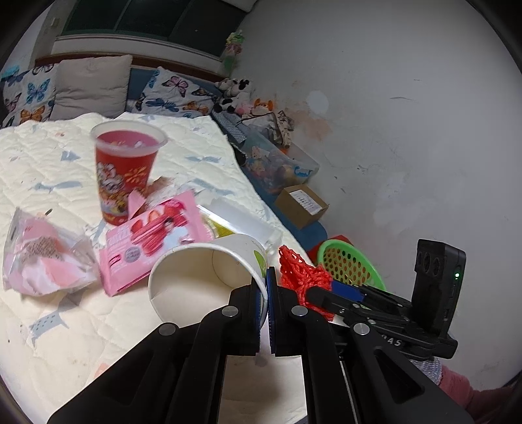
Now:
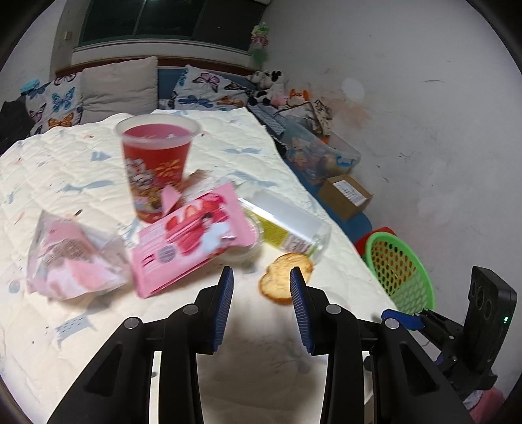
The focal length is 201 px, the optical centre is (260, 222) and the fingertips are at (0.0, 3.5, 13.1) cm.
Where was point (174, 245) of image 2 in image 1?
[138, 246]
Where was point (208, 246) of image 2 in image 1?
[169, 248]
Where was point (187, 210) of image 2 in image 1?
[150, 215]
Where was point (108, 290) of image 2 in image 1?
[78, 288]
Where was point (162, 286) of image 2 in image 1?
[128, 284]
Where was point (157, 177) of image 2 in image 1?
[124, 183]
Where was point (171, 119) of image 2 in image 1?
[141, 127]
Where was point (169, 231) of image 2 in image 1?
[134, 233]
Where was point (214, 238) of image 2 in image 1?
[174, 241]
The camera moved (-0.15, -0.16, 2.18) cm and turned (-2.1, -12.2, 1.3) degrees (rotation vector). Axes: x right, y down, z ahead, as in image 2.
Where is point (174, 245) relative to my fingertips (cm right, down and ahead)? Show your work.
Match in image 1: (138, 246)
Lens distortion: too large to triangulate
Estimated depth ~ 16.6 cm
Right of the camera ~ -7.6 cm
Down from the camera ~ 2.0 cm
Offset = (right, down, depth) - fingertips = (-7.6, 2.0, 16.6) - (0.0, 3.5, 13.1) = (-7.6, -1.5, 3.5) cm
Between the fingers? no
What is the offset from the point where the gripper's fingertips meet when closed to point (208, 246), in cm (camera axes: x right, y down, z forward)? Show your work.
Match in image 1: (169, 248)
Lens distortion: small
Corrected for the turn = (169, 248) rotated by (2.1, 12.2, -1.3) degrees = (217, 240)
Shift in x = 217 - 208 = 9 px, too small to triangulate
Estimated depth ~ 15.7 cm
Right of the camera = (x - centre x) * depth / focal length = (208 - 260) * 15.7 / 201 = -4.1 cm
Down from the camera = (y - centre y) * depth / focal length = (246 - 222) * 15.7 / 201 = 1.9 cm
Offset = (right, down, depth) - fingertips = (-4.1, 1.9, 15.7) - (0.0, 3.5, 13.1) = (-4.1, -1.6, 2.6) cm
Between the fingers? no
